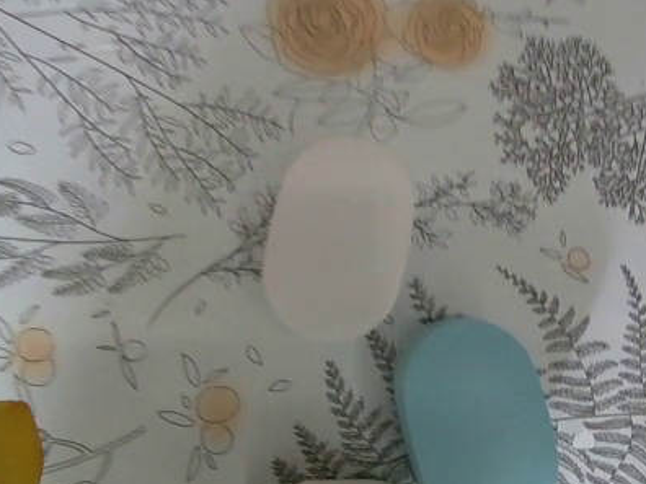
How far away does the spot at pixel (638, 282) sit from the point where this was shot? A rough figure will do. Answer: About 21 cm.
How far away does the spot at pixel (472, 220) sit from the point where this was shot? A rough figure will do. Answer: About 21 cm.
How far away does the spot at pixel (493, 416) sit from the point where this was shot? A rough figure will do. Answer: About 18 cm.
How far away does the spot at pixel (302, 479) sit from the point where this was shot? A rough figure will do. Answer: About 20 cm.
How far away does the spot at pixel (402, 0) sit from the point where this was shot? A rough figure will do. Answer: About 22 cm.
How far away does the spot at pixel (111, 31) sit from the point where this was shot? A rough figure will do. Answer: About 21 cm.
